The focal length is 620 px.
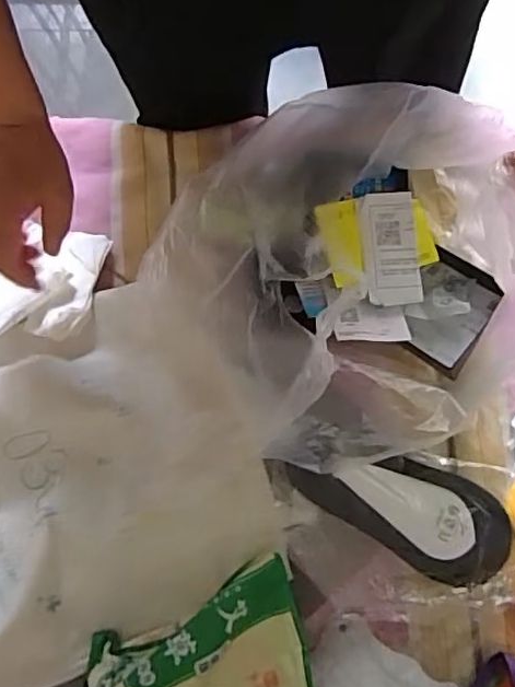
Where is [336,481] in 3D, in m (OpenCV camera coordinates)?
(0.067, 0.114, 0.513)

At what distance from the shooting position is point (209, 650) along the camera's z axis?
0.483 m

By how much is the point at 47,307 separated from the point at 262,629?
33.4 centimetres

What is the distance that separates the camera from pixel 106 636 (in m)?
0.522

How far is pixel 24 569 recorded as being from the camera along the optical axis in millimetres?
519

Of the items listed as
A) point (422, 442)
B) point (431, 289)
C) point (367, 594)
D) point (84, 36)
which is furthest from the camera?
point (84, 36)

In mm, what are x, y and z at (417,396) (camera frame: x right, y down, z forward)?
(129, 42, 487)

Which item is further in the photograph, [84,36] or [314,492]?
[84,36]

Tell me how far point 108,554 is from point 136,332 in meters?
0.190

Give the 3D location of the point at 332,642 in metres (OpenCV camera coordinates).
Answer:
(0.067, 0.258, 0.542)

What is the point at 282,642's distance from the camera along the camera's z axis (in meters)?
0.505

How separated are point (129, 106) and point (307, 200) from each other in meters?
0.958

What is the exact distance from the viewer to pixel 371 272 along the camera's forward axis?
554 mm

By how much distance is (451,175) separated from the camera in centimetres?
53.9

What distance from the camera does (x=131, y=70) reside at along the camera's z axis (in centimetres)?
62.4

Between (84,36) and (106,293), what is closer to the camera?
(106,293)

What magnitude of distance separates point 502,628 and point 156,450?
0.343 metres

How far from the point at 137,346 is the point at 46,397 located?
87mm

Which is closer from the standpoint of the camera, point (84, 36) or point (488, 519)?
point (488, 519)

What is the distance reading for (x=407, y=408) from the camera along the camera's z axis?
48.2 cm

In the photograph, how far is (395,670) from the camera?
0.481 meters

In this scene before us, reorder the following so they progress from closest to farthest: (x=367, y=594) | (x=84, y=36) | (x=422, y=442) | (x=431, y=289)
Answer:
1. (x=422, y=442)
2. (x=367, y=594)
3. (x=431, y=289)
4. (x=84, y=36)

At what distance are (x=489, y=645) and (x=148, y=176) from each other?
1.811 feet
